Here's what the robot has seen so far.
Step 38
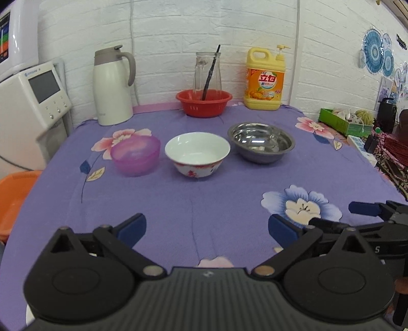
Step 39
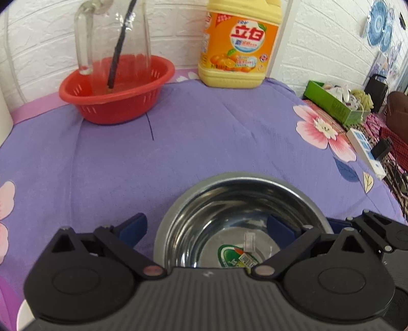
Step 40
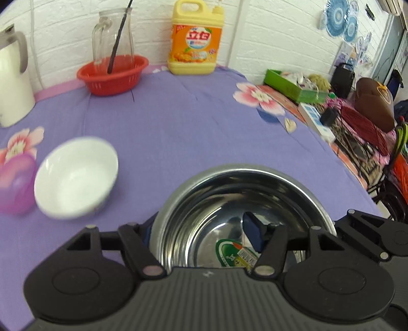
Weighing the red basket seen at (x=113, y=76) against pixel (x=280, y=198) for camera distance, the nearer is pixel (x=280, y=198).
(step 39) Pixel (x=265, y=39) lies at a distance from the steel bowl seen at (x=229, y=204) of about 32.1cm.
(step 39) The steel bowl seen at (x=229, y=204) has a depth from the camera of 16.1cm.
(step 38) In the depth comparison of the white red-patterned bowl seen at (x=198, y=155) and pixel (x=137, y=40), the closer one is the white red-patterned bowl seen at (x=198, y=155).
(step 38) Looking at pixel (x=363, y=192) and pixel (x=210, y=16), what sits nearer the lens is pixel (x=363, y=192).
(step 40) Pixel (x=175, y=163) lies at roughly 27.7cm from the camera.
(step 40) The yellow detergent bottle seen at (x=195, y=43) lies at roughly 43.6cm from the camera.
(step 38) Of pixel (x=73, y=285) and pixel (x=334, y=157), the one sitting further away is pixel (x=334, y=157).
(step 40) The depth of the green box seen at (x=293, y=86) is 68.2cm.
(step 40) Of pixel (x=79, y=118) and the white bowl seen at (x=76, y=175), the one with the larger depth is pixel (x=79, y=118).
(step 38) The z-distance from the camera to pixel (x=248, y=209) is 28.7cm.
